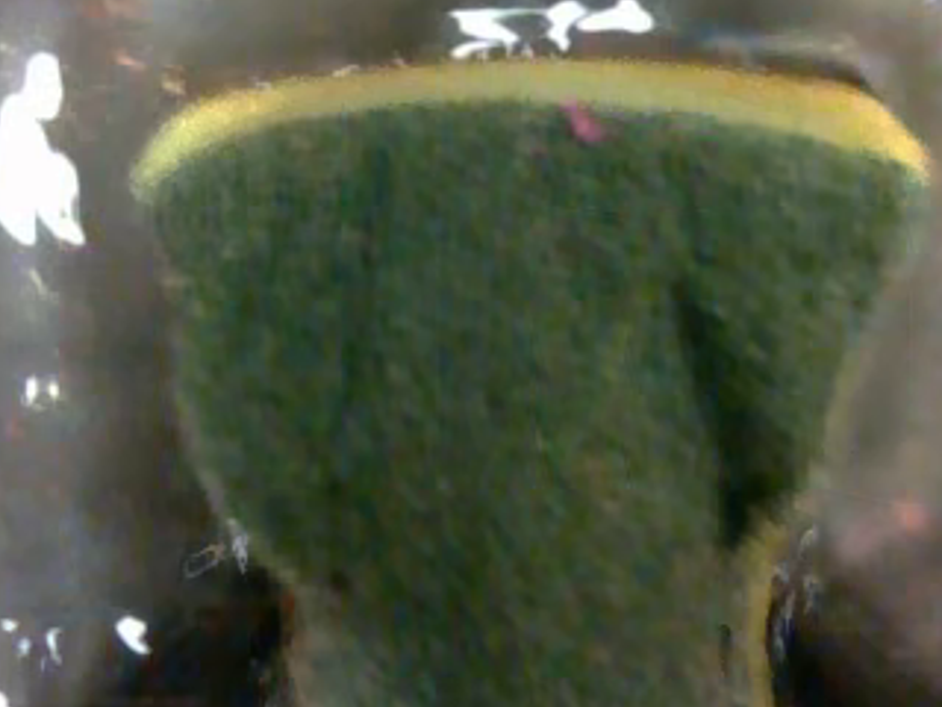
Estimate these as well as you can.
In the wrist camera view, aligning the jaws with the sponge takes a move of 0.1 centimetres to the right and 4.0 centimetres up.
